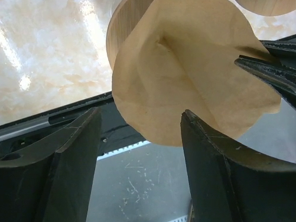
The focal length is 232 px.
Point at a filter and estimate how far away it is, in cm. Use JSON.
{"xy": [194, 74], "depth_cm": 19.2}
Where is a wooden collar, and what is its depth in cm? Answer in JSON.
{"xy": [130, 15], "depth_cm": 19.3}
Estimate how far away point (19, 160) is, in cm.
6.8
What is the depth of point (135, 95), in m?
0.159
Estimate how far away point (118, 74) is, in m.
0.144
